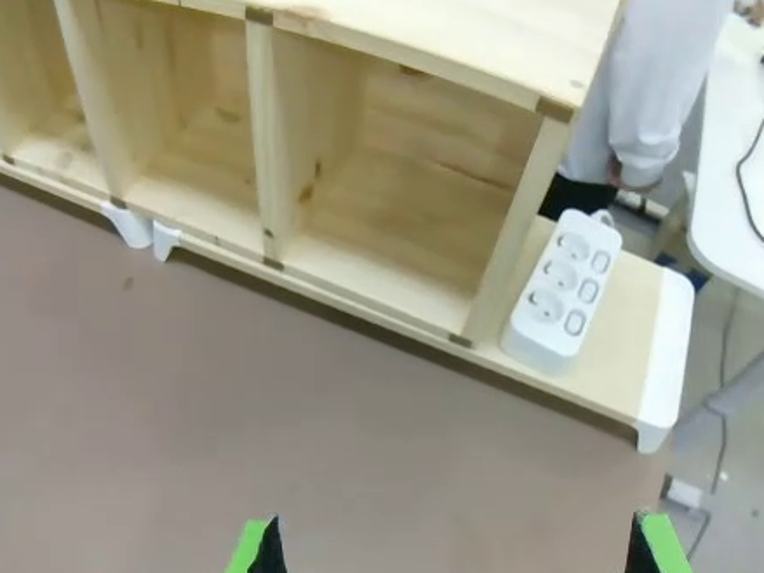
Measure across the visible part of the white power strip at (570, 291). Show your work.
Physical span: about 7.0 cm
Edge pixels: (532, 272), (597, 305)
Apparent span = sqrt((597 - 532)^2 + (305 - 272)^2) = 73 px
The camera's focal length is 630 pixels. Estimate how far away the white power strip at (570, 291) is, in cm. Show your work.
Distance = focal length * physical span / apparent span = 630 * 7.0 / 73 = 60.4 cm
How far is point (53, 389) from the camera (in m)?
0.538
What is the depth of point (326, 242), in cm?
58.8
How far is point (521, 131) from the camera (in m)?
0.574
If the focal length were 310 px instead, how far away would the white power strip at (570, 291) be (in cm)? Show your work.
Distance = focal length * physical span / apparent span = 310 * 7.0 / 73 = 29.7 cm
